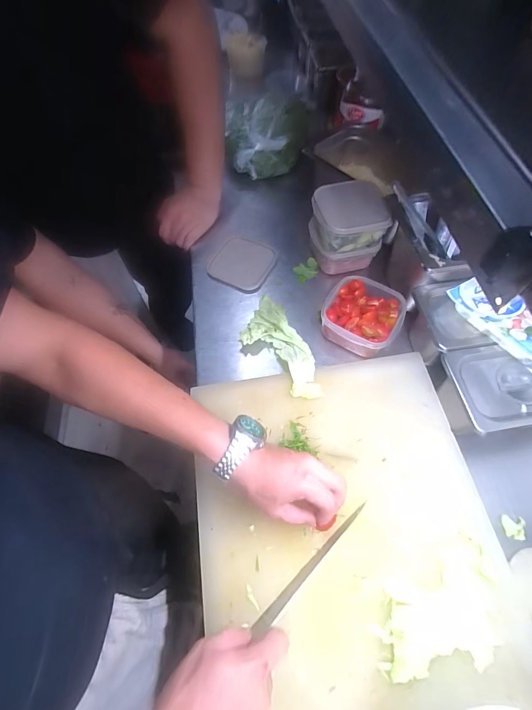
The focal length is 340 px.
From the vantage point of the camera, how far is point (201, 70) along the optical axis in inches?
22.82

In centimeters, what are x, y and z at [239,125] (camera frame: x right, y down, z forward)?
(-5.7, -48.7, 72.0)

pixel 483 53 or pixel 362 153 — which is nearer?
pixel 483 53

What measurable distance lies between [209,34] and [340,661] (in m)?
0.845

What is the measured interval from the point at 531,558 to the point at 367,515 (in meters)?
0.191

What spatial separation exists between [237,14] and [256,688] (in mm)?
1677

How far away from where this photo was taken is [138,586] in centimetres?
39.4

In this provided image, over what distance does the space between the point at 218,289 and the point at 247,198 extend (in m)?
0.265

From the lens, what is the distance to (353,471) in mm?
442

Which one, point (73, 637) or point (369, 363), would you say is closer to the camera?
point (73, 637)

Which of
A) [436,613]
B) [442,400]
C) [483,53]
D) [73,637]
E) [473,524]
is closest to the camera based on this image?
[483,53]

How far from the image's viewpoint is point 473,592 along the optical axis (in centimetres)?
36.9

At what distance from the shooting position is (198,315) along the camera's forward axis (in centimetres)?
60.2

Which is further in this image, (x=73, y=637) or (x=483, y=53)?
(x=73, y=637)

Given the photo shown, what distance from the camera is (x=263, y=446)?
387 mm

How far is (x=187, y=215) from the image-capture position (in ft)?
2.197

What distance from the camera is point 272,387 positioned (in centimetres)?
49.9

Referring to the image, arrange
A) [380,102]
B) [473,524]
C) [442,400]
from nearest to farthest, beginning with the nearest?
[473,524]
[442,400]
[380,102]

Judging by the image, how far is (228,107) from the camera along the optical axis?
2.421 feet

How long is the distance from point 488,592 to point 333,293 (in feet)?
1.391

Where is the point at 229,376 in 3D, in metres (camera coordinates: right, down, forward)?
(-0.057, 0.034, 0.540)

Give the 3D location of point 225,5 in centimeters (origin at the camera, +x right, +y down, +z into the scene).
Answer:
(-13.8, -118.7, 115.5)

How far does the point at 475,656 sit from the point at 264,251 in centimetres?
63.3
